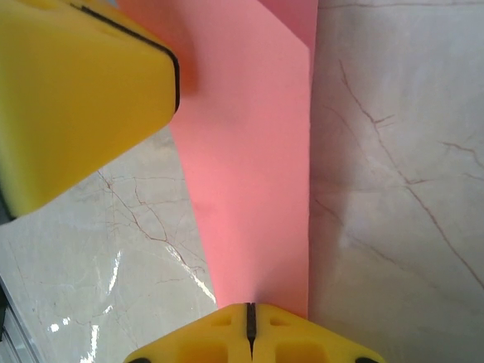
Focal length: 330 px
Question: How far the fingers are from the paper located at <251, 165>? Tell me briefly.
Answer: Around 1.8 inches, I'd say.

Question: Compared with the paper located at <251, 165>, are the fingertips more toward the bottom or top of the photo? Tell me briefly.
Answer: The fingertips are nearer the bottom of the photo than the paper located at <251, 165>.

